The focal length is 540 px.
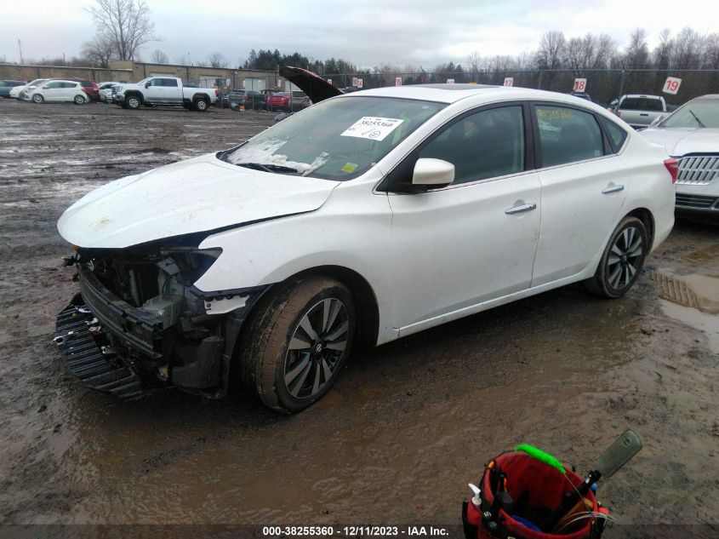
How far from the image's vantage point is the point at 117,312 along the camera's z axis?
2.65 metres

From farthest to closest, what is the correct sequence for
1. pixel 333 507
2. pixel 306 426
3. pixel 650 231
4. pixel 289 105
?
1. pixel 289 105
2. pixel 650 231
3. pixel 306 426
4. pixel 333 507

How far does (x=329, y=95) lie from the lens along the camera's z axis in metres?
5.13

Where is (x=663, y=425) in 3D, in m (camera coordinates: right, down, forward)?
(1.67, 0.86, 2.98)

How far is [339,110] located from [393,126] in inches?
26.3

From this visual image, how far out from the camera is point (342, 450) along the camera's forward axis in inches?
106

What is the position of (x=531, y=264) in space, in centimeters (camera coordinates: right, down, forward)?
(119, -4, 376)

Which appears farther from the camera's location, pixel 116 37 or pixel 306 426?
pixel 116 37

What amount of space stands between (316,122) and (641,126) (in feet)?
58.2

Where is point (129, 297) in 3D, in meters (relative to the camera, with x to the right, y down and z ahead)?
(-1.18, 0.14, 2.79)

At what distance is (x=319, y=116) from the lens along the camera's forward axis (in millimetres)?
3934

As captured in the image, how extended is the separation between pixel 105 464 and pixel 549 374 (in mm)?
2602

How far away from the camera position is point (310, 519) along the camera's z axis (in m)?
2.29

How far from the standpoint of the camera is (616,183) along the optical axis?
166 inches

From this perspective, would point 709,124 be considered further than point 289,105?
No

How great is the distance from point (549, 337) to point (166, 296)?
8.99 ft

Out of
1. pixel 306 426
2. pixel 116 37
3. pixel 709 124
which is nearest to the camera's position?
pixel 306 426

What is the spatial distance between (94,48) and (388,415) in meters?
92.2

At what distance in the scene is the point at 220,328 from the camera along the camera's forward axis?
255cm

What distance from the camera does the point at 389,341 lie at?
10.5 feet

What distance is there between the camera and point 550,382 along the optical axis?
3383 millimetres

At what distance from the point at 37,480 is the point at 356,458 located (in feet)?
4.75

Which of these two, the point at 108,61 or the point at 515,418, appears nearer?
the point at 515,418
